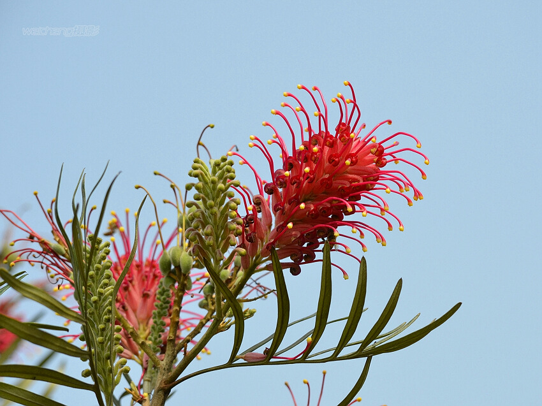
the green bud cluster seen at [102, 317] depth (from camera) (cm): 45.8
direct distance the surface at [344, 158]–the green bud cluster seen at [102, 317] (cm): 16.9
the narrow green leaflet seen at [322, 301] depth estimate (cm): 44.6
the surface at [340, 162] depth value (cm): 51.4
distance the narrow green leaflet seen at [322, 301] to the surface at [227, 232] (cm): 7.9
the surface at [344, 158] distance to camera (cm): 51.5
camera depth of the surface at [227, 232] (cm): 49.5
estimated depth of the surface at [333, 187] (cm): 50.7
